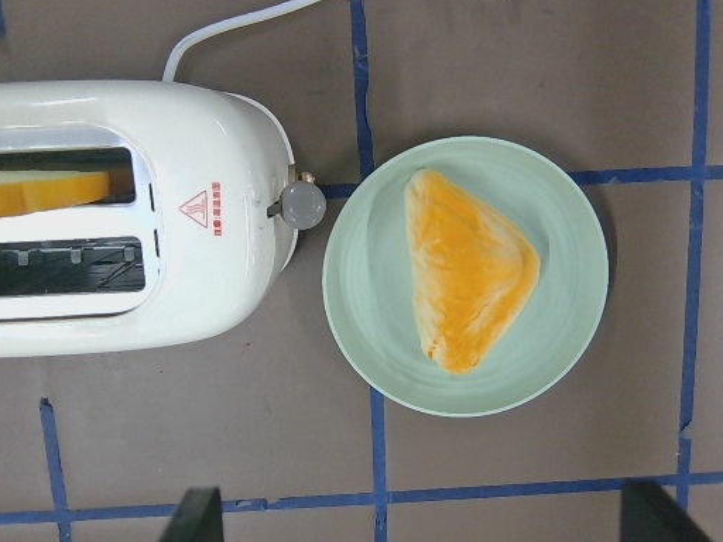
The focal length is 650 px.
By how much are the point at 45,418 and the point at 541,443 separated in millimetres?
379

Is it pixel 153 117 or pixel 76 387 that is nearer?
pixel 153 117

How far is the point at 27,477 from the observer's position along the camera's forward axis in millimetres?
508

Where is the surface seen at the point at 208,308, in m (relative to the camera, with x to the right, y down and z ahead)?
(-0.074, 0.018, 0.319)

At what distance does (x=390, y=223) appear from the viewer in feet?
1.522

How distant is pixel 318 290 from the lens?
0.481 meters

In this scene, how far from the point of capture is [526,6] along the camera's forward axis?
442 millimetres

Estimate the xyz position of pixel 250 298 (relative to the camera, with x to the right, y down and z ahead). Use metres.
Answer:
(-0.055, 0.014, 0.323)

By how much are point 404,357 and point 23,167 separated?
0.282m

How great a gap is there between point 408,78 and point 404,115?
0.083ft

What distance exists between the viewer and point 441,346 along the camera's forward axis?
45.2 centimetres

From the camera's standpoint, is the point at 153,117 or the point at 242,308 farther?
the point at 242,308

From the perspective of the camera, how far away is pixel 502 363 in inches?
19.08

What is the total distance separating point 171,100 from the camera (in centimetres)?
30.0

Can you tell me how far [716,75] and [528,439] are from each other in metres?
0.300

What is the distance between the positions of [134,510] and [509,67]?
43.6cm

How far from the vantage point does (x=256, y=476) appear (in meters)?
0.510

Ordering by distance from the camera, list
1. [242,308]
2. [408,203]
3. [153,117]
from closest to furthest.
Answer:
[153,117]
[242,308]
[408,203]

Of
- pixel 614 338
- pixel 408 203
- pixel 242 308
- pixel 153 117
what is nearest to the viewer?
pixel 153 117

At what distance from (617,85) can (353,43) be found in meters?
0.188

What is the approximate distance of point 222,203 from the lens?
0.306m

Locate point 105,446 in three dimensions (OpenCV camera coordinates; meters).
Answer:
(-0.195, 0.134, 0.503)

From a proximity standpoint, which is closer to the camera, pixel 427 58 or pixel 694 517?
pixel 427 58
